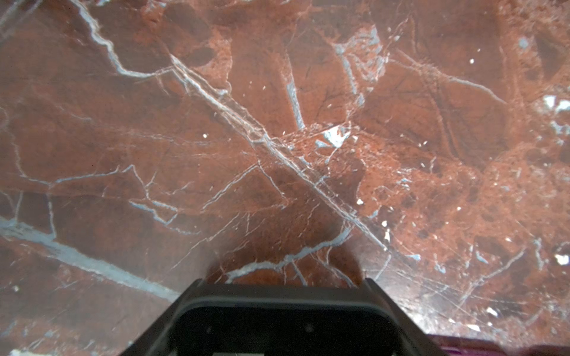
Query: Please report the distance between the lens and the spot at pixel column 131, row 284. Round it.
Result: The camera depth at the spot at pixel column 131, row 284 is 10 cm.
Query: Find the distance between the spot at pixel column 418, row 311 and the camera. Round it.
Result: The depth of the spot at pixel column 418, row 311 is 10 cm.
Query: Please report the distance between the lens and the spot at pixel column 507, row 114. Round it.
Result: Measured from the camera, the spot at pixel column 507, row 114 is 10 cm away.
